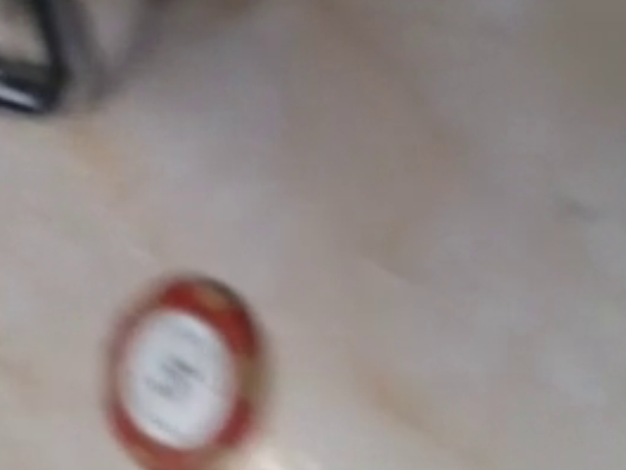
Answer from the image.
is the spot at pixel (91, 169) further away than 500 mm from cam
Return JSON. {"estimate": false}
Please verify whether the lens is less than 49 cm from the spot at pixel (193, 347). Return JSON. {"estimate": true}
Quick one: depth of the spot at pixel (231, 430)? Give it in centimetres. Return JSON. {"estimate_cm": 23.3}
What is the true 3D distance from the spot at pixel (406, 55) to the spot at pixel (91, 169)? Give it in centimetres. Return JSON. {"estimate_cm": 8.2}
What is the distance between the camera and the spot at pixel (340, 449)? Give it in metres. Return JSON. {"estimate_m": 0.219}
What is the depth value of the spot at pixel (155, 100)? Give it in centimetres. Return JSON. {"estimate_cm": 25.9}
